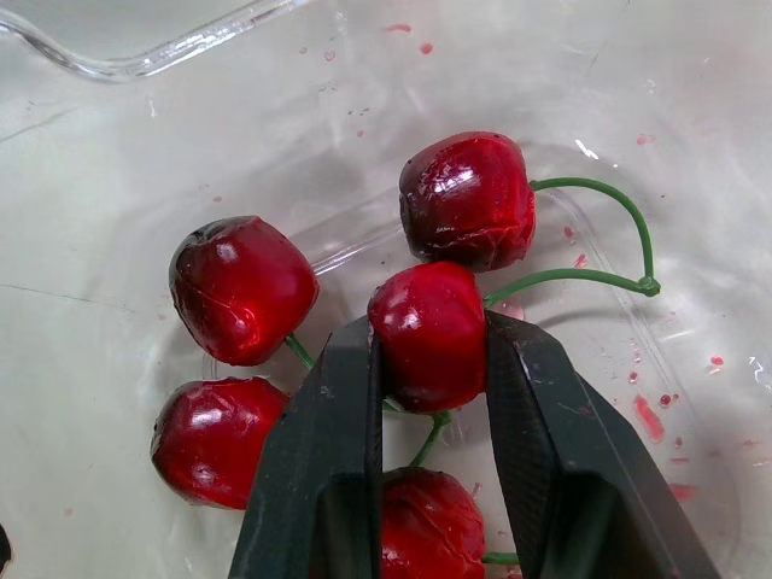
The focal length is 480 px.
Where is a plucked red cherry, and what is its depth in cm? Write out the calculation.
Pixel: (465, 189)
Endpoints: (400, 205), (534, 198)
Size in the image = √((534 - 400)² + (205 - 198)²) = 134 px
Physical size ≈ 2.9 cm
Depth = focal length · physical size / size in the image = 480 · 2.9 / 134 = 10.4 cm
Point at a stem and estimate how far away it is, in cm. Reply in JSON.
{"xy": [440, 425], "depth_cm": 11.2}
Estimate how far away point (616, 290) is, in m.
0.119
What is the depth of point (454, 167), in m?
0.101
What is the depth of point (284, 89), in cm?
13.9
